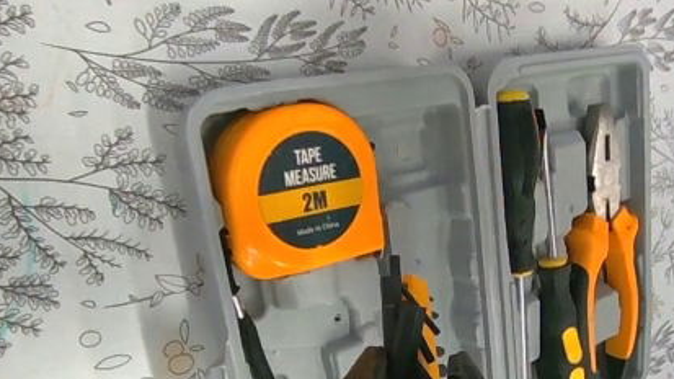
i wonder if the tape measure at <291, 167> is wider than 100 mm Nope
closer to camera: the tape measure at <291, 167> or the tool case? The tape measure
